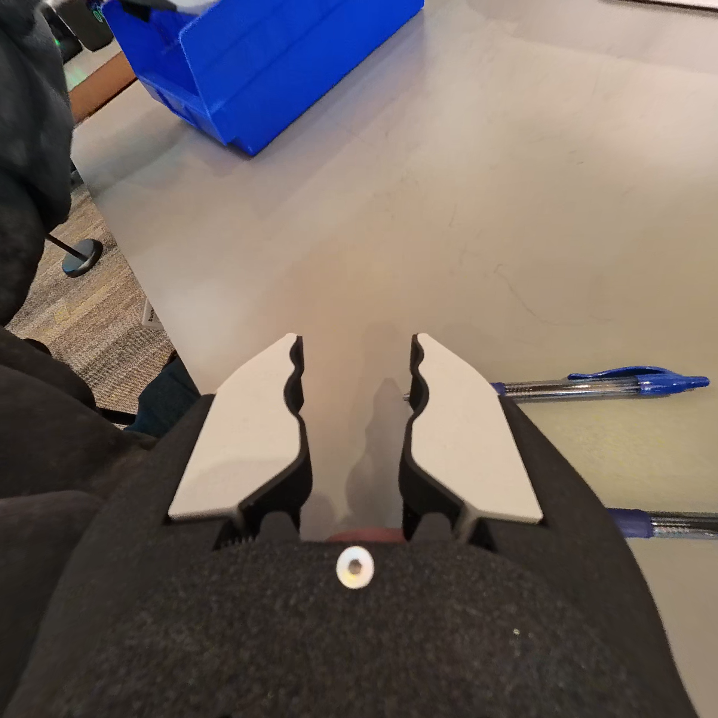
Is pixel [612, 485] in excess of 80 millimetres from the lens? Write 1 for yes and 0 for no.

1

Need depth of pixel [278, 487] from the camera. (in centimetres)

Roughly 6.7 centimetres

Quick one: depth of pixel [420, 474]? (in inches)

Roughly 2.7 inches

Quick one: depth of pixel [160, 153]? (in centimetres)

Roughly 37.8 centimetres

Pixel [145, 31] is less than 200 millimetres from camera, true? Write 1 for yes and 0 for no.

0

